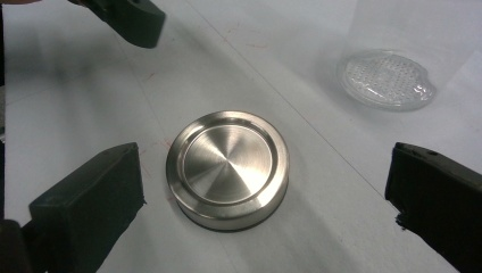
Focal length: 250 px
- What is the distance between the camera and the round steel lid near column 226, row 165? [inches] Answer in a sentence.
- From where the picture was taken, the round steel lid near column 226, row 165 is about 5.5 in away.
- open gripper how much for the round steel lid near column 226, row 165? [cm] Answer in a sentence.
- The true width of the round steel lid near column 226, row 165 is 6.9 cm.
